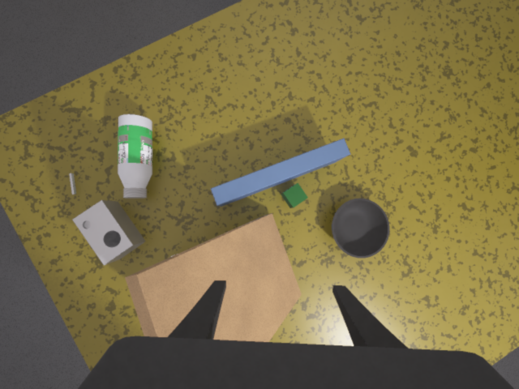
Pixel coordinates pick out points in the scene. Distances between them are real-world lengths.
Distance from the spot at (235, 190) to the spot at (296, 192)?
9.7 centimetres.

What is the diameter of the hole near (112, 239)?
2.3 centimetres.

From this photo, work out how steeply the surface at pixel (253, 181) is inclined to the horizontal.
0°.

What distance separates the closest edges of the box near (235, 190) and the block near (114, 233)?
12.7 centimetres.

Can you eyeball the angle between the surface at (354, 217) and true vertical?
90°.

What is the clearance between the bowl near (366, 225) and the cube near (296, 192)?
4.8 centimetres.

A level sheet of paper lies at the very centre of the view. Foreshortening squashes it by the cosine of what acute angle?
6°.

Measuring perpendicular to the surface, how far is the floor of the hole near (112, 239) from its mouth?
3.1 centimetres.

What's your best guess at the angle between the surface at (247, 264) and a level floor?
54°.

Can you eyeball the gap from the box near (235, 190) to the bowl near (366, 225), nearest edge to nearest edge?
6.3 centimetres.

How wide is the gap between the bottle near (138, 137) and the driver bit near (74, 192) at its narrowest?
7.9 centimetres.

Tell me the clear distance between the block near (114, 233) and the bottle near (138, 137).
1.9 centimetres.

